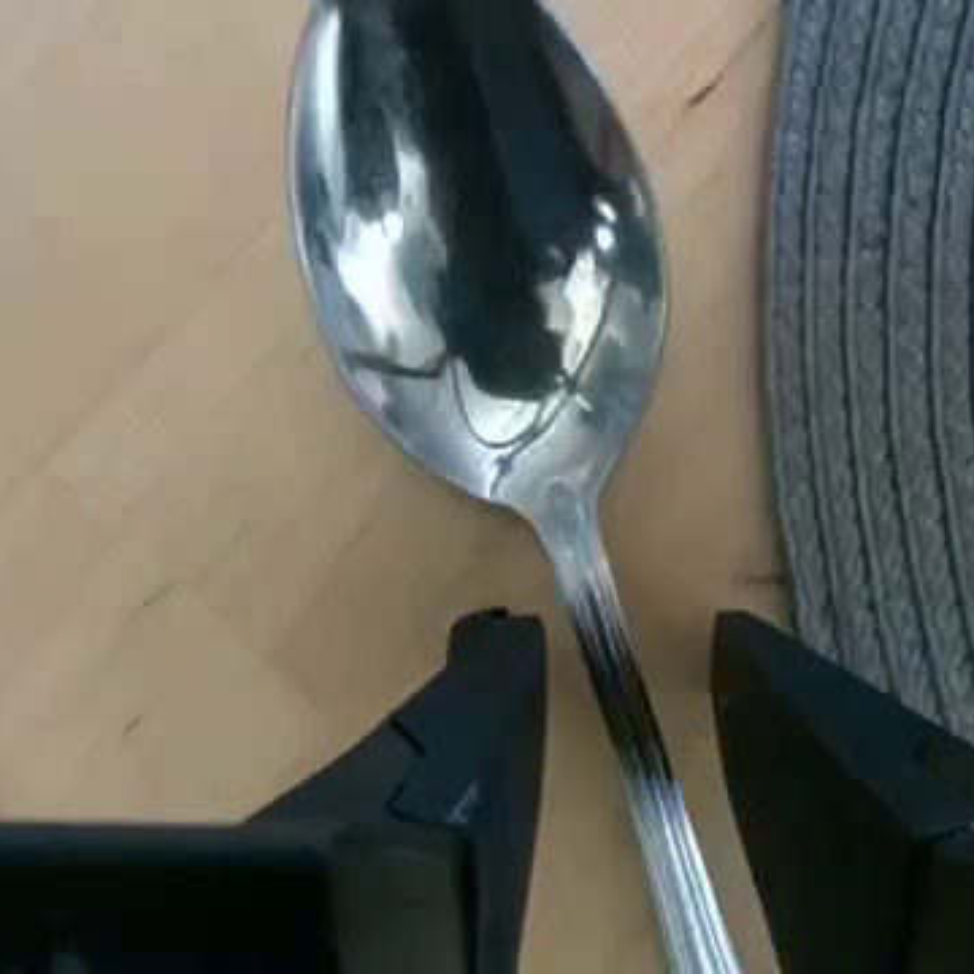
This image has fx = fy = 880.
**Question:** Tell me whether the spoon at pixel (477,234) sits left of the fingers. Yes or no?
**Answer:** Yes

